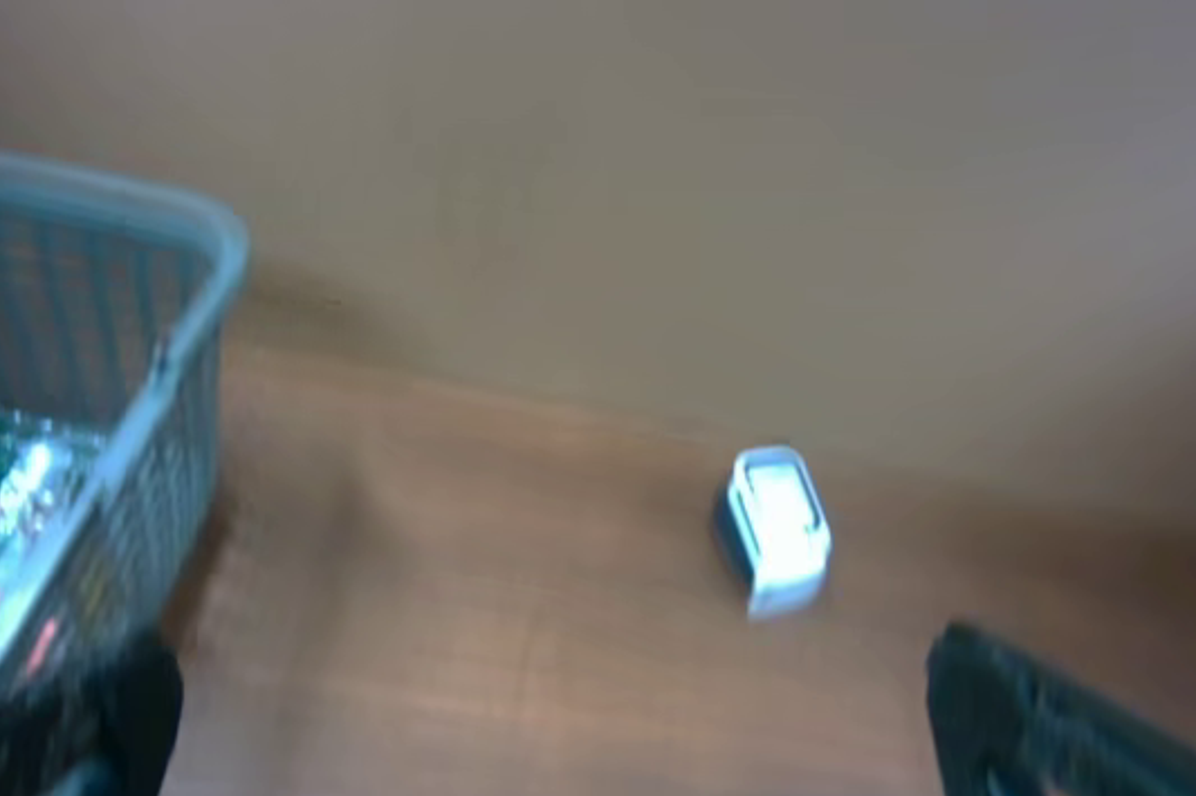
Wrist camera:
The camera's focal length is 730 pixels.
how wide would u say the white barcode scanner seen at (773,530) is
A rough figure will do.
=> 11 centimeters
